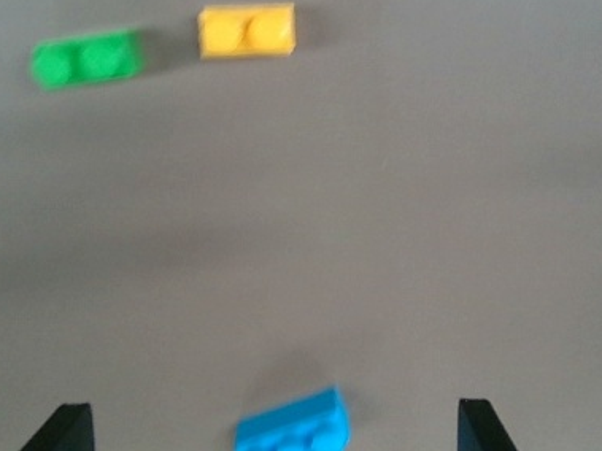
If the gripper were to line up with the green brick at pixel (99, 57), would it shift left or right? Answer: left
If the gripper were to line up with the small yellow two-stud plastic block at pixel (234, 30), would it shift left or right? Answer: left
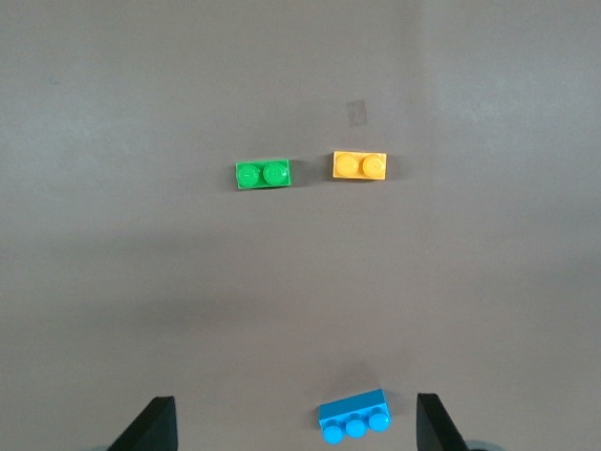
If the gripper were to line up with the green brick at pixel (261, 173), would it shift left or right? Answer: left
If the gripper were to line up with the small yellow two-stud plastic block at pixel (349, 165), would it shift left or right? Answer: right
